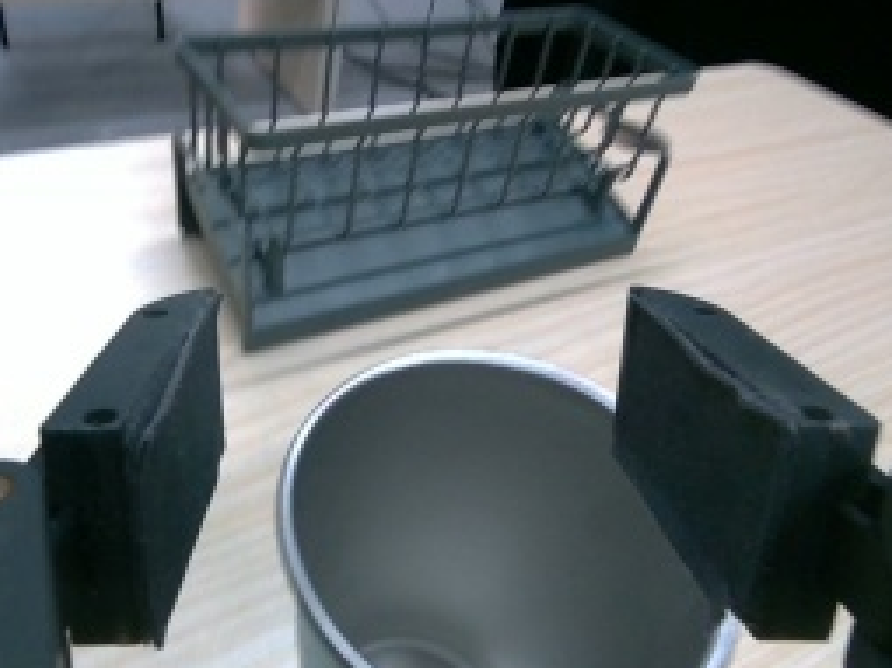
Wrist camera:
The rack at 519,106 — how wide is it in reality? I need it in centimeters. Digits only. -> 13.4
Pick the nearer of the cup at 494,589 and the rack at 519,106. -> cup
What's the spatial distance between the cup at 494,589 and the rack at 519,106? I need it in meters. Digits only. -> 0.195
